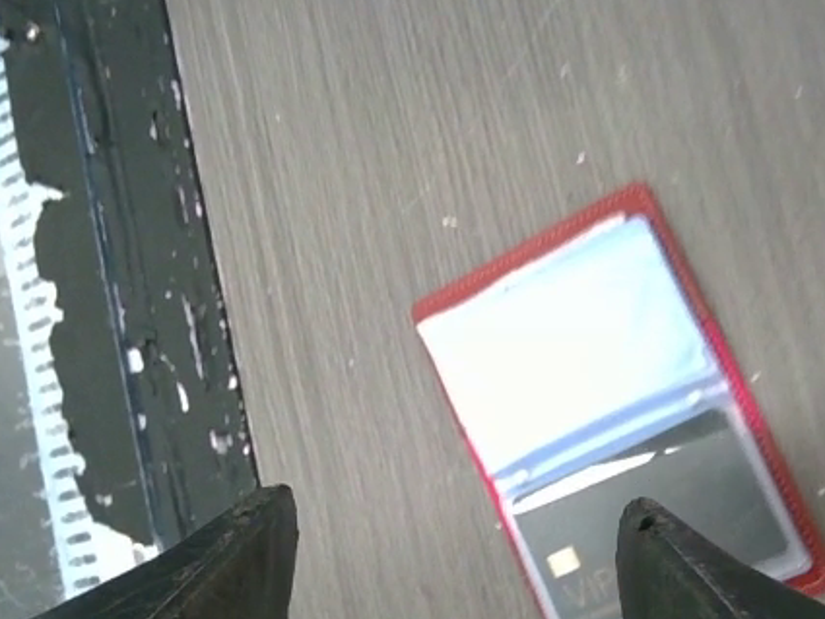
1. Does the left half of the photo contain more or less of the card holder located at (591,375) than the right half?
less
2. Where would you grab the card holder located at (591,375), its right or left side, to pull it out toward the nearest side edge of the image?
right
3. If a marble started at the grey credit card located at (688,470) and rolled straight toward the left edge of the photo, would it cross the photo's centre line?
yes
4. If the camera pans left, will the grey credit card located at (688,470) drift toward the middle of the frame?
no
